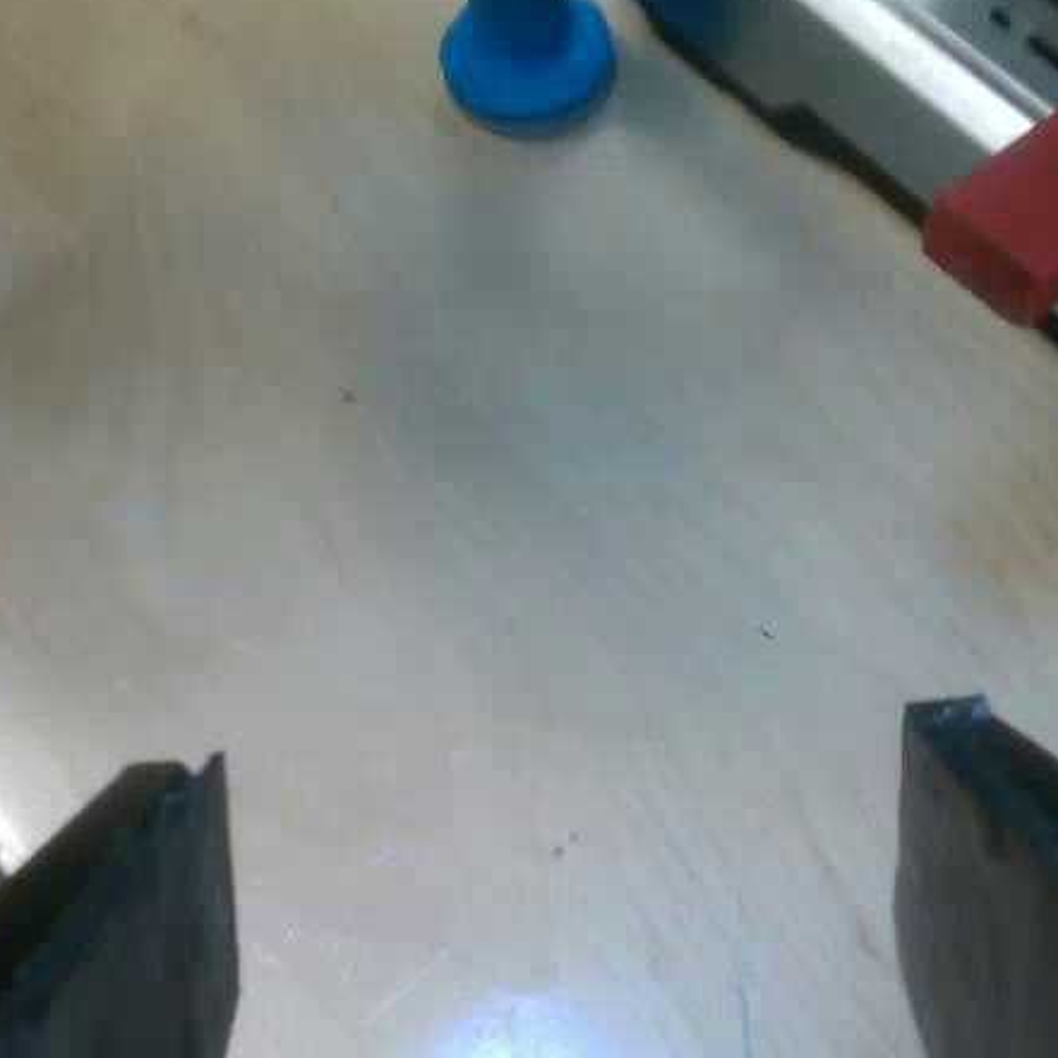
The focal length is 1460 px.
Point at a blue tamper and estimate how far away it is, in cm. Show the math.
Location: (526, 29)
Edges: (452, 22), (605, 22)
Span in the image = 605 − 452 = 153 px
Actual span ≈ 4.5 cm
Depth = focal length × actual span ÷ span in the image = 1460 × 4.5 ÷ 153 = 42.9 cm
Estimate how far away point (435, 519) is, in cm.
38.0
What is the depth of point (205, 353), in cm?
40.9
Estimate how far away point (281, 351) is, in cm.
40.7
